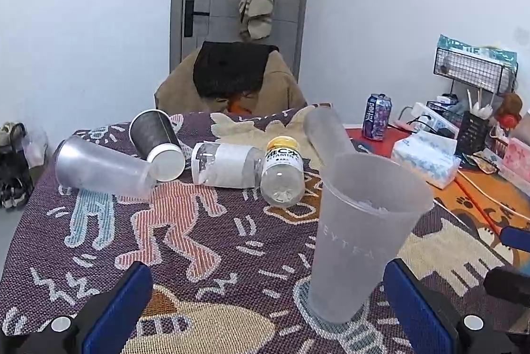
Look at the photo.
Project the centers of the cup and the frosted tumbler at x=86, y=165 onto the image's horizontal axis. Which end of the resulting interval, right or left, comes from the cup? right
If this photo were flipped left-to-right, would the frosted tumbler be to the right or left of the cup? right
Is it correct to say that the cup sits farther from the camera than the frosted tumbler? yes
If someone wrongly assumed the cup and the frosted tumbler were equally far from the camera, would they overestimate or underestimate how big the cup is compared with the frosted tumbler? underestimate
